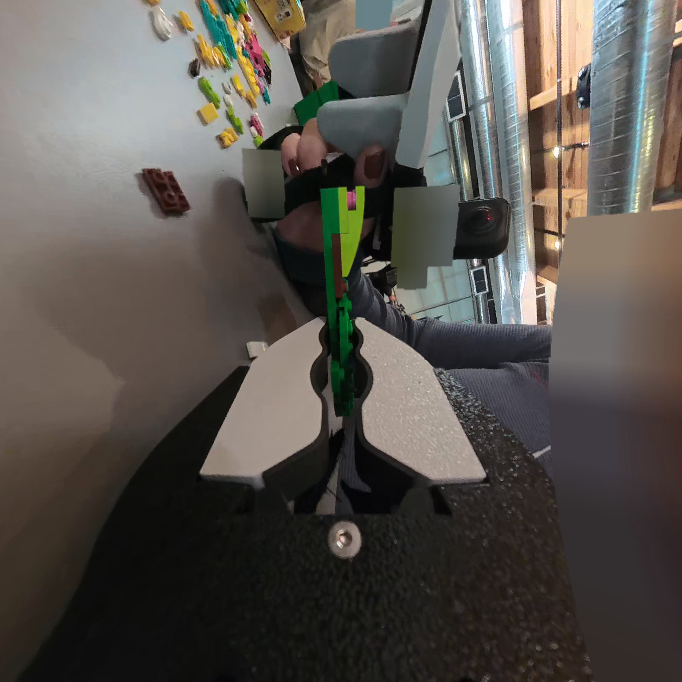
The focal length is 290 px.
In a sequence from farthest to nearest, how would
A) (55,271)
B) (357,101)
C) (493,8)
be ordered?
(493,8) → (357,101) → (55,271)

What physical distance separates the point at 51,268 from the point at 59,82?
0.07 metres

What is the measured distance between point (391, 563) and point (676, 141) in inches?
163.82

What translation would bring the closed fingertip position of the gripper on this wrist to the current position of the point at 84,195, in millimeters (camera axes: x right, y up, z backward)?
(-80, 36, 55)

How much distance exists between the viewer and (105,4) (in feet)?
0.40

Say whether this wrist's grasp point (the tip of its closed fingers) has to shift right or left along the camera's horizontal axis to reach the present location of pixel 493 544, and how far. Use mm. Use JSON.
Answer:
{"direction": "right", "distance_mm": 26}

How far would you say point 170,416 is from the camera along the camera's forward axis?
9.7cm

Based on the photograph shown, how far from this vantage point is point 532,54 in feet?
12.98

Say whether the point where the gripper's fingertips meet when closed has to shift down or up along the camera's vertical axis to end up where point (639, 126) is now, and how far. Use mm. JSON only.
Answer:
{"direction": "up", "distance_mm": 1488}

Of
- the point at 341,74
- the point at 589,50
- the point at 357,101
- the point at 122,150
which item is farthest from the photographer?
the point at 589,50

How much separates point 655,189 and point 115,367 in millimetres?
4261

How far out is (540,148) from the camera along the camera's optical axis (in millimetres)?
4339

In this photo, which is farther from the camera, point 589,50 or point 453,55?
point 589,50

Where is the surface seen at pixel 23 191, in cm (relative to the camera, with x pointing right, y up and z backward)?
(-8.1, 3.8, -7.3)

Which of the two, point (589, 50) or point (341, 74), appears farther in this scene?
point (589, 50)

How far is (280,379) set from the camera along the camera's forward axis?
9.0 centimetres

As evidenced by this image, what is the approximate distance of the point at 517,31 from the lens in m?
3.46

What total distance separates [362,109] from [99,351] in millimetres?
144

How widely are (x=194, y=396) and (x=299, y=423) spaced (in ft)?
0.18

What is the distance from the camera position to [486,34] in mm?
4026

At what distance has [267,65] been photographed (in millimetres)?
359

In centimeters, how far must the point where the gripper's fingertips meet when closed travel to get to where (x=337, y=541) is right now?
10.3

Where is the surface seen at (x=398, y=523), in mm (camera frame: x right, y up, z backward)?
(10, -33, -52)

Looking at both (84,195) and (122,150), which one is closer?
(84,195)

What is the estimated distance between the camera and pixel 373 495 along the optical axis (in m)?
0.23

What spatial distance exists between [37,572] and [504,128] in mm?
5492

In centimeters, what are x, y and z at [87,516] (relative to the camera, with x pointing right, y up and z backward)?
(-6.0, -4.1, -6.7)
